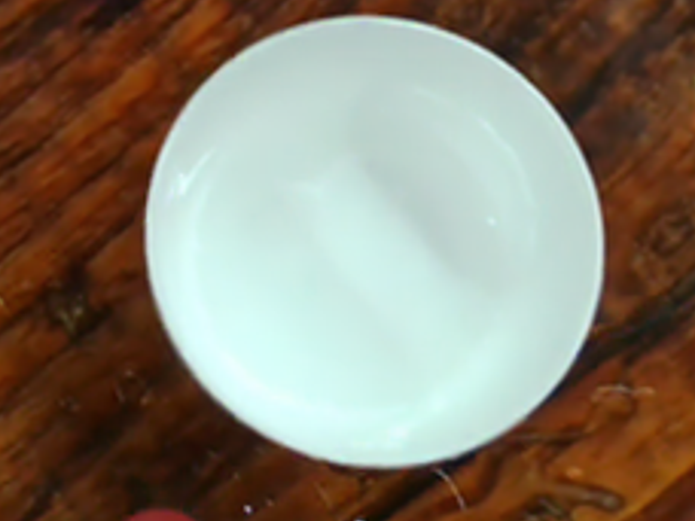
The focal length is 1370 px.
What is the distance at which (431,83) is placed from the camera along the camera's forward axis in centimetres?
50.3

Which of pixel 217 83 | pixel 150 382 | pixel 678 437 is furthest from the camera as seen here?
pixel 678 437

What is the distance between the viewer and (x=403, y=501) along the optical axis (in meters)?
0.535

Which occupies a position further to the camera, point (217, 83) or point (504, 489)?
point (504, 489)

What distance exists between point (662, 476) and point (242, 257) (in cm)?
18.2

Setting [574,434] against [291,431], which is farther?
[574,434]

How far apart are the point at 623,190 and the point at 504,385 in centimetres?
11.5

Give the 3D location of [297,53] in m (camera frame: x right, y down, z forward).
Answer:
(-0.017, -0.073, 0.482)

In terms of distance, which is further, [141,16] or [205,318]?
[141,16]

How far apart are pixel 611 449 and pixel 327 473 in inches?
4.31

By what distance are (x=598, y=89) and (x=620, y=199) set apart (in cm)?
4.5

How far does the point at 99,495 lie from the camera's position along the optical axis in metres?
0.514

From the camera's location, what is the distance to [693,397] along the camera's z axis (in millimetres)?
560

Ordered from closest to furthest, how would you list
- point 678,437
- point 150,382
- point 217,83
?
point 217,83
point 150,382
point 678,437

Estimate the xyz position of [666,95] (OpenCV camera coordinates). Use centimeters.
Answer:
(12.6, -6.6, 57.4)

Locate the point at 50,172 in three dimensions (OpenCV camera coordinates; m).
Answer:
(-0.115, -0.034, 0.526)

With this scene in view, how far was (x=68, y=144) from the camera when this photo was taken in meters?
0.528

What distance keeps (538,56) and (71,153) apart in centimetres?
19.1

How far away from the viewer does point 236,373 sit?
0.501m

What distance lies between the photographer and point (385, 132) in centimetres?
52.3

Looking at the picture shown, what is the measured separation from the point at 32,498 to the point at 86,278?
85 mm

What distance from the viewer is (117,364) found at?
0.521 m

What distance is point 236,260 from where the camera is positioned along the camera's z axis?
0.514 m
